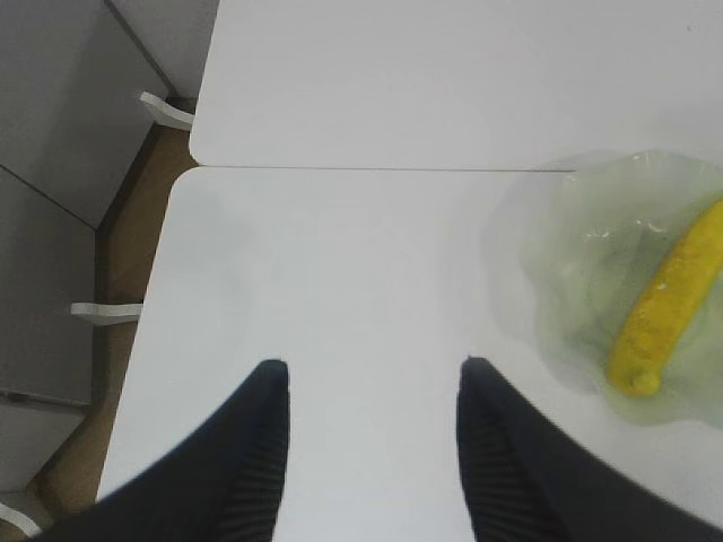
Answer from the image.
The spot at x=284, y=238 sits 52 cm from the camera.
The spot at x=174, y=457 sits 8 cm from the camera.
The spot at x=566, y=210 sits 47 cm from the camera.
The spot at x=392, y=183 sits 53 cm from the camera.
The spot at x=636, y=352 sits 40 cm from the camera.
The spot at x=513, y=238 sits 49 cm from the camera.
